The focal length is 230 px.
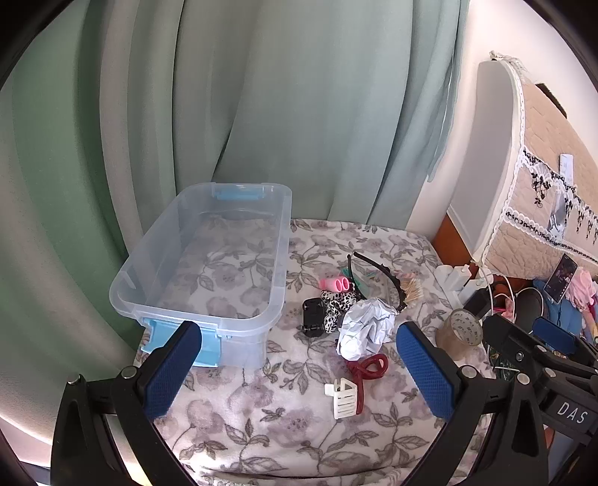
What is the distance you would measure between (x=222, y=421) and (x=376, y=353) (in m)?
0.250

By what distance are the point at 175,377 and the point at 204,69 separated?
49.2 cm

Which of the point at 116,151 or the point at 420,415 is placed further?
the point at 420,415

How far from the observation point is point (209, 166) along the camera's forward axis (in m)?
0.463

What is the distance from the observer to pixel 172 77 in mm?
286

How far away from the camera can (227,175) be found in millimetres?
505

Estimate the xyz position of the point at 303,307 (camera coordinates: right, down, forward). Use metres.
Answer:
(0.009, 0.089, 0.393)

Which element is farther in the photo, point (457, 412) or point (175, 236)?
point (175, 236)

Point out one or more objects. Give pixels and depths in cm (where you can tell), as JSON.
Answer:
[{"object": "crumpled paper ball", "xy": [366, 329], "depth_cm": 29.7}, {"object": "white clip", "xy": [346, 398], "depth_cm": 25.4}, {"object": "clear plastic bin", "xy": [209, 262]}, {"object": "spotted scrunchie", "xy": [336, 303], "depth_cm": 35.7}]

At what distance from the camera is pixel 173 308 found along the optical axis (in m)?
0.385

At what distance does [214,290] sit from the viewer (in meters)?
0.430

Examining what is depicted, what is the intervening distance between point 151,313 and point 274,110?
404 millimetres

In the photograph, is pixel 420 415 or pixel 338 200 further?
pixel 338 200

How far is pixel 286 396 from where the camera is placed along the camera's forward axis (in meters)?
0.288

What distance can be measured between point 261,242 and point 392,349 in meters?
0.374

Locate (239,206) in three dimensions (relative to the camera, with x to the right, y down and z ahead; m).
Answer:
(-0.118, -0.100, 0.443)

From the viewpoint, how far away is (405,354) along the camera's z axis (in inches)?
3.73

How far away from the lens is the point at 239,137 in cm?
43.1
